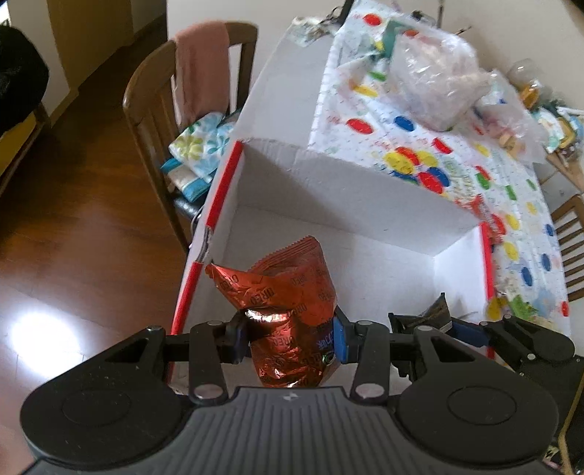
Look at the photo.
(1) Say the depth of the pink cloth at (201, 69). Round it. Write numbers in words.
Solution: fifty-three centimetres
(2) Is the camera closer to the wooden chair at (153, 109) than to the floor at (64, 220)? Answer yes or no.
Solution: yes
(3) What depth does the camera see the open white box at (366, 205) at? Round it. Write numbers in words.
Solution: twenty-nine centimetres
(4) The crinkled red foil packet at (289, 294) is how far from the camera? Round it. Write numbers in words.
Solution: twelve centimetres
(5) Let me know the depth of the spot at pixel (124, 221). Round it. Write numbers in words.
Solution: one hundred two centimetres
(6) Which is closer to the camera if you compare the spot at pixel (369, 157) and the spot at pixel (150, 129)?
Solution: the spot at pixel (369, 157)
(7) Where along the depth axis is the spot at pixel (335, 264), counting from the camera? Round it. Write numbers in words.
Solution: thirty-one centimetres
(8) What's the depth to the spot at pixel (213, 32)? Round it. Write numbers in words.
Solution: forty-eight centimetres
